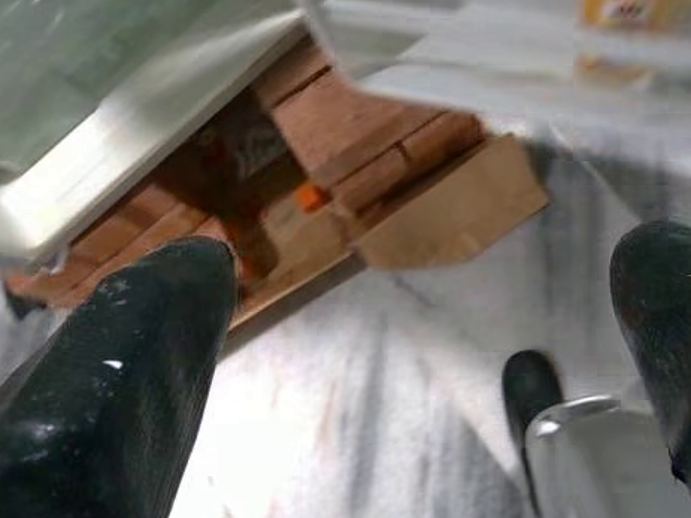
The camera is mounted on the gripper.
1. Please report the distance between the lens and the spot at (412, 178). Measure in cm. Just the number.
72.4
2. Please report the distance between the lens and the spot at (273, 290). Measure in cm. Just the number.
75.9
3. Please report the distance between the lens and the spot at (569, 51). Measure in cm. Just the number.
42.3
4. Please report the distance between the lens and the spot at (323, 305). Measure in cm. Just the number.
78.8
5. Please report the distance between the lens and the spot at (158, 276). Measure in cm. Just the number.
7.8
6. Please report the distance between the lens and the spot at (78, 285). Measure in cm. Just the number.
74.6
